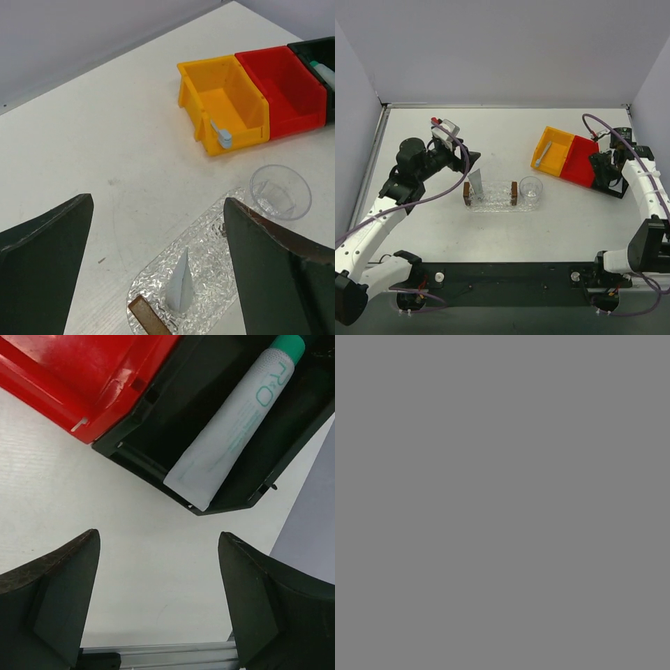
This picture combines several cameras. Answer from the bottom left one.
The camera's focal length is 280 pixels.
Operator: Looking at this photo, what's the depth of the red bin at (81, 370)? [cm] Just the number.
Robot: 21.0
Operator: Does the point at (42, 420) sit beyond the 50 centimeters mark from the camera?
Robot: No.
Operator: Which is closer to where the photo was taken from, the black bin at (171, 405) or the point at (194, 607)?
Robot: black bin at (171, 405)
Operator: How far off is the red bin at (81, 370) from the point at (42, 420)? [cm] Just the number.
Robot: 5.2
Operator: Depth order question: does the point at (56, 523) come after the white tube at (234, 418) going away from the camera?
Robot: Yes.
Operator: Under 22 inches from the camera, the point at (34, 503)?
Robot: Yes.
